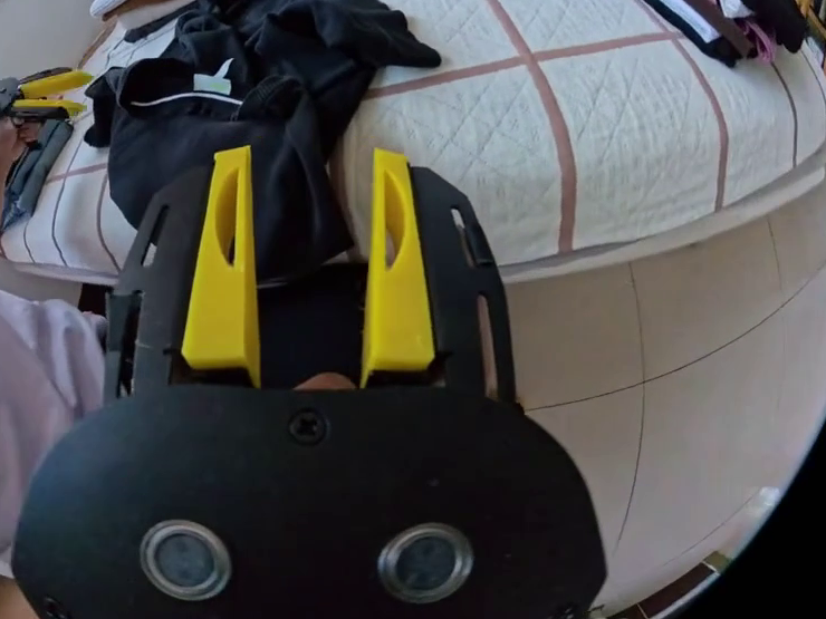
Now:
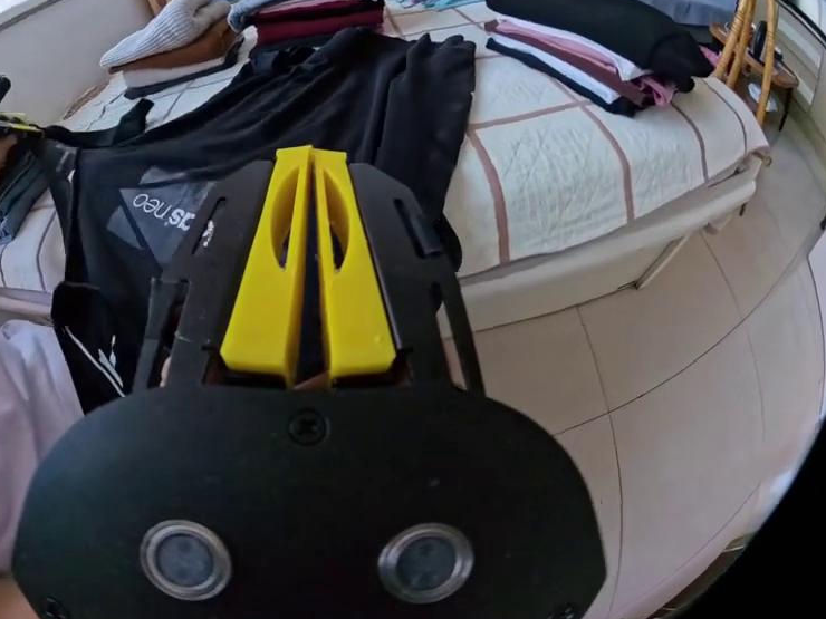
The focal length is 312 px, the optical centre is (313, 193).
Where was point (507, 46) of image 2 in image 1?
out of view
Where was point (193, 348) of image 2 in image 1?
on the gripper
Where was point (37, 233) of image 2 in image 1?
[51, 207]
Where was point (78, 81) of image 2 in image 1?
[86, 30]
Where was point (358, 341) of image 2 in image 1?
moved
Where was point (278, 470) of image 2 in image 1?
on the gripper
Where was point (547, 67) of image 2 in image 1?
out of view
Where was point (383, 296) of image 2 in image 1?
moved
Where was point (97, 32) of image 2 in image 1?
out of view
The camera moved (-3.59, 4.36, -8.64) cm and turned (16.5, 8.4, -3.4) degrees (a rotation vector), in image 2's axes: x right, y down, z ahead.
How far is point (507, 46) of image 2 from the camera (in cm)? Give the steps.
Same point in image 1: out of view, so can't triangulate
Depth ≈ 43.3 cm
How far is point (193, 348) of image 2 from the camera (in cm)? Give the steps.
Same point in image 1: it moves with the camera, so can't triangulate
Depth ≈ 6.0 cm
